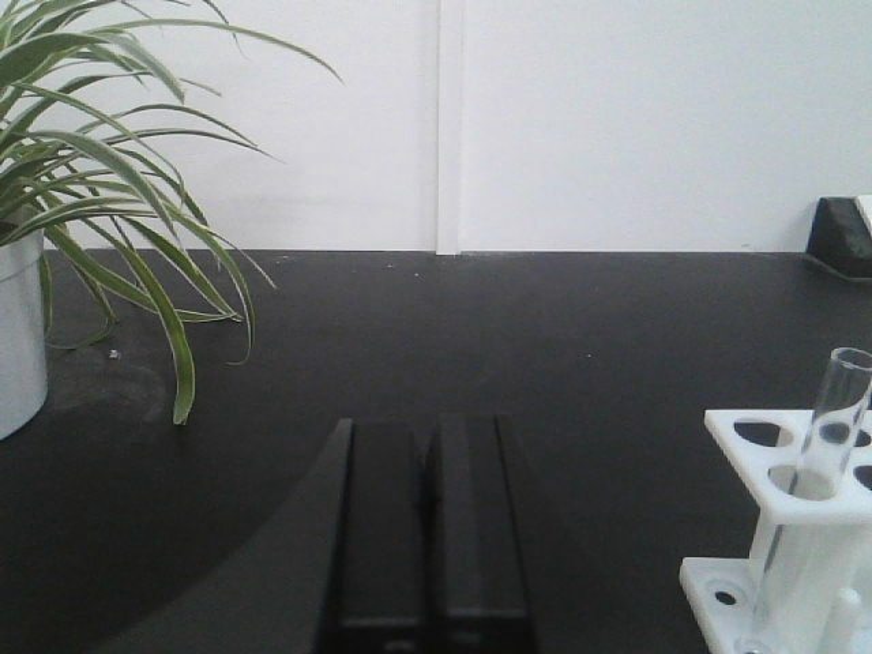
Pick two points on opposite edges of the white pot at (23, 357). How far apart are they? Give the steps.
True size ≈ 12.6 cm
Opposite edges: (23, 239), (23, 423)
Size in pixels = 423 − 239 = 184 px
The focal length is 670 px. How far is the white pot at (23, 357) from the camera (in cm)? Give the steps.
Depth = focal length × true size / size in pixels = 670 × 12.6 / 184 = 45.9 cm
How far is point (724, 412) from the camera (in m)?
0.303
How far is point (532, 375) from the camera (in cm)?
52.5
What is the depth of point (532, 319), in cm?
62.4
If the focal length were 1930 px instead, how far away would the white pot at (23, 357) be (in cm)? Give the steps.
Depth = focal length × true size / size in pixels = 1930 × 12.6 / 184 = 132.2 cm
